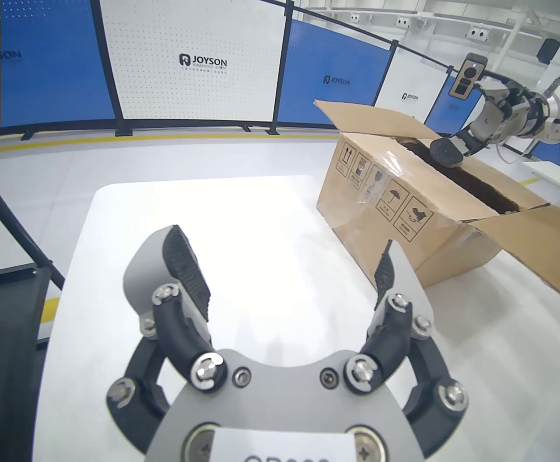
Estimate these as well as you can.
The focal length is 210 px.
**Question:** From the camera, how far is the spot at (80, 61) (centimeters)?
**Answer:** 139 cm

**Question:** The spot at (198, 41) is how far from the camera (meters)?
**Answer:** 1.65 m

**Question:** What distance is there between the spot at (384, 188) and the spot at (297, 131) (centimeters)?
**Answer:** 273 cm

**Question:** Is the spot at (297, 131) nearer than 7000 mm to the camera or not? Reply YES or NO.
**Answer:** YES

